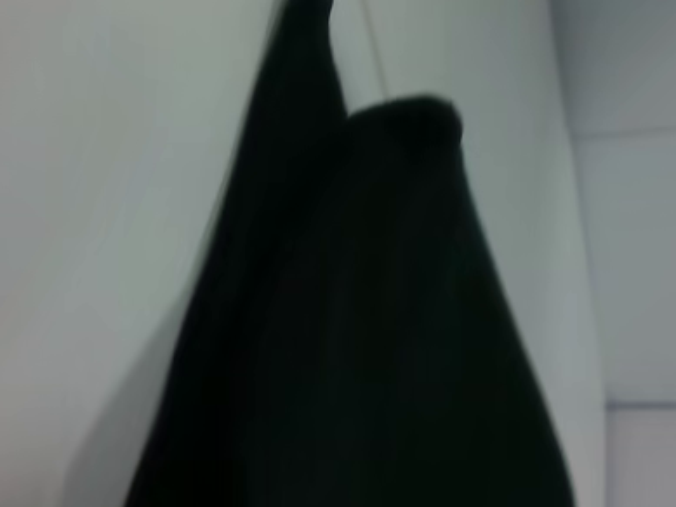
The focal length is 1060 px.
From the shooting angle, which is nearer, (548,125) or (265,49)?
(265,49)

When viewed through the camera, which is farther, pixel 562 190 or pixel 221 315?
pixel 562 190

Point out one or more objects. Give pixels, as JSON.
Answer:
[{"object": "shirt", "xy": [372, 386]}]

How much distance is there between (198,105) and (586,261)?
964 millimetres

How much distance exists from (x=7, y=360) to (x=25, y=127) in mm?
41

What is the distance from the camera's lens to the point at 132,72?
8.79 inches

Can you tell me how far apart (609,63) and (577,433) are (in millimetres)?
349

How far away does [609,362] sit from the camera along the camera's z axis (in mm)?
1275

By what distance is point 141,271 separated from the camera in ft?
0.736

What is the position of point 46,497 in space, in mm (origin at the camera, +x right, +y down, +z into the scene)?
(-52, 43, 188)

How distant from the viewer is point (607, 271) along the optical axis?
118.5 centimetres

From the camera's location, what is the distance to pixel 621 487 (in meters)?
1.235

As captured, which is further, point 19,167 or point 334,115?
point 334,115

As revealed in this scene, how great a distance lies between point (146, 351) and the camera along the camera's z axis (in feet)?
0.737

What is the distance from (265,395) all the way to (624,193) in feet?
2.993

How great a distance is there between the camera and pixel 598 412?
121.6 cm

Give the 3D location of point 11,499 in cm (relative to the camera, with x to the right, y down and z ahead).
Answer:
(-5.5, 4.1, 17.8)

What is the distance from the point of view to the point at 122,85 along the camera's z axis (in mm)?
219
